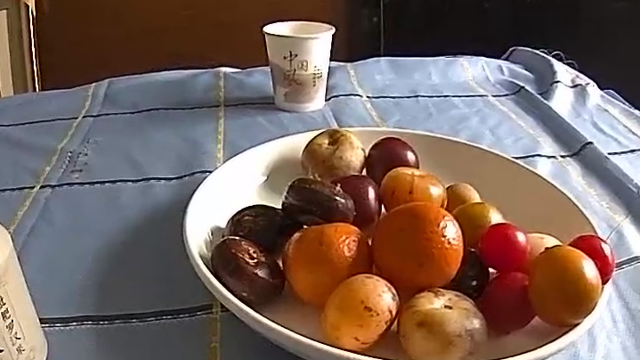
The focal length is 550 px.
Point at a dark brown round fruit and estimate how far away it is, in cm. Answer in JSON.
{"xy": [245, 267], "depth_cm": 27.1}
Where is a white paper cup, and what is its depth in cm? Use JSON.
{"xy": [299, 46], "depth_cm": 51.1}
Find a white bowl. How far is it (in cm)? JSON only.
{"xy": [259, 175], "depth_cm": 38.6}
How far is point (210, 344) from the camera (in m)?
0.283
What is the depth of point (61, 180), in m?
0.445
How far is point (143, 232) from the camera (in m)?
0.375
